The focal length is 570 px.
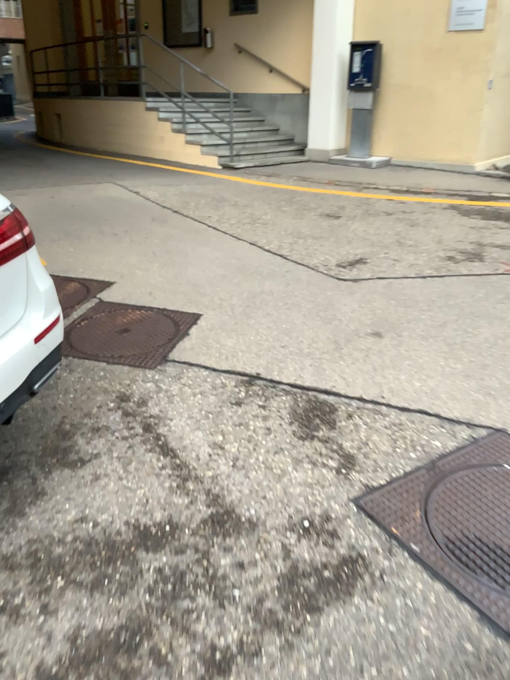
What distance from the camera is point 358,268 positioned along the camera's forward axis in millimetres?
4359

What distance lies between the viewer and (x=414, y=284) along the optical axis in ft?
13.3

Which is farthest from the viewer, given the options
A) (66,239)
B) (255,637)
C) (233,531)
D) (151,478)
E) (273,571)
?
(66,239)

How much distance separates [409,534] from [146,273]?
9.22 feet

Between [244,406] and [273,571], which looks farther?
[244,406]

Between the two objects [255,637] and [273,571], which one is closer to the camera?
[255,637]

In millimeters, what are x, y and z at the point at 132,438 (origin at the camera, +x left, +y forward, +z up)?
(500, 2340, -437)

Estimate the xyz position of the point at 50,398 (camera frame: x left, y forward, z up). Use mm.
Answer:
(933, 2598, -302)

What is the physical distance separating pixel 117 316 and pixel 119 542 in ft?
5.96

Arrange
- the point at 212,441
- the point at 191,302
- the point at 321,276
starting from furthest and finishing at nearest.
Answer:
the point at 321,276, the point at 191,302, the point at 212,441

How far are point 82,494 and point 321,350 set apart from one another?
150 centimetres

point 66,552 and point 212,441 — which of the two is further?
point 212,441

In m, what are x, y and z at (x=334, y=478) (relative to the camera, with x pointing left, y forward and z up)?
(-0.30, 2.13, -0.55)

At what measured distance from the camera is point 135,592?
1644 millimetres

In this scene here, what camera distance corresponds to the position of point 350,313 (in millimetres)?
3551

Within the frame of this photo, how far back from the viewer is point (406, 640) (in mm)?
1517

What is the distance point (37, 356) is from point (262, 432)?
960mm

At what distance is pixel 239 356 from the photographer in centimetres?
299

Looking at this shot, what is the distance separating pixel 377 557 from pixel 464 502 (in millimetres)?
449

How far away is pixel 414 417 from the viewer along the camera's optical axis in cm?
250

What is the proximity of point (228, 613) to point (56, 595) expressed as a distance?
501 mm

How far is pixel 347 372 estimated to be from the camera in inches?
112

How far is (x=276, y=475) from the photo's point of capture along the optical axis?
2.13m
